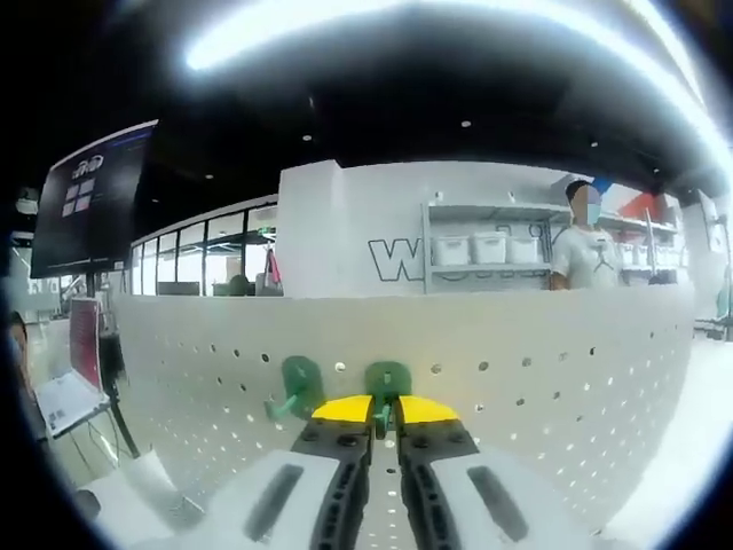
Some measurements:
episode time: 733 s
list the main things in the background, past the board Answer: shelves, white bins, a person, a screen, windows
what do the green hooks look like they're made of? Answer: They look like plastic.
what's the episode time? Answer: 733 s
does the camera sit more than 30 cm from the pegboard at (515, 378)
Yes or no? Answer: No.
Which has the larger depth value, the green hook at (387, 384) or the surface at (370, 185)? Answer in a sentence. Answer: The surface at (370, 185) is the farther one.
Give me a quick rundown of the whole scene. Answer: A gripper with yellow-tipped jaws is at a green hook on a white perforated board, with another green hook to its left. Behind the board, a person in a light T-shirt stands near shelves holding white bins. A big screen is on the left, and bright strip lights run across a dark ceiling.
